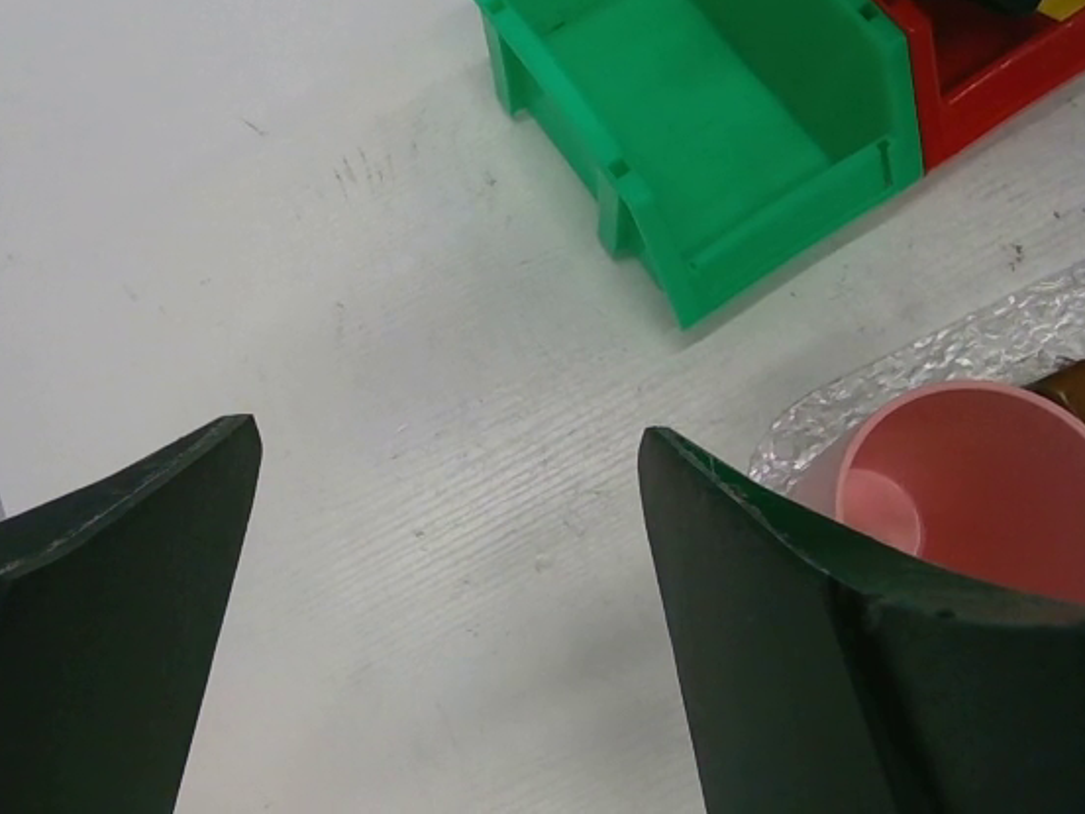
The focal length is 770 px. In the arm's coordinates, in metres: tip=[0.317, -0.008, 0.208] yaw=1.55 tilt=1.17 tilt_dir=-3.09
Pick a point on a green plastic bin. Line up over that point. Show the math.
Green plastic bin: at (699, 59)
Going straight down, the gripper lands at: (532, 515)
Gap right in the image: about 0.084 m
Gap up in the image: about 0.219 m
Image right, in the arm's axes = (cos(yaw), sin(yaw)) = (cos(1.55), sin(1.55)) = (0.021, 1.000)
Image up, in the arm's axes = (-sin(yaw), cos(yaw)) = (-1.000, 0.021)
Move = gap right * image right + gap up * image up = 0.084 * (0.021, 1.000) + 0.219 * (-1.000, 0.021) = (-0.217, 0.089) m
Goal = tip + move = (0.317, -0.008) + (-0.217, 0.089) = (0.100, 0.081) m
Length of the move = sqrt((-0.217)^2 + 0.089^2) = 0.235 m
Lined up before the move (within 0.02 m)? 0.235 >= 0.02, so no
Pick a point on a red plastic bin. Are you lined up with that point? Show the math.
Red plastic bin: at (981, 63)
Going straight down, the gripper lands at: (532, 515)
Gap right in the image: about 0.191 m
Gap up in the image: about 0.179 m
Image right, in the arm's axes = (cos(yaw), sin(yaw)) = (cos(1.55), sin(1.55)) = (0.021, 1.000)
Image up, in the arm's axes = (-sin(yaw), cos(yaw)) = (-1.000, 0.021)
Move = gap right * image right + gap up * image up = 0.191 * (0.021, 1.000) + 0.179 * (-1.000, 0.021) = (-0.175, 0.195) m
Goal = tip + move = (0.317, -0.008) + (-0.175, 0.195) = (0.142, 0.187) m
Length of the move = sqrt((-0.175)^2 + 0.195^2) = 0.262 m
Lined up (within 0.02 m)? 0.262 >= 0.02, so no
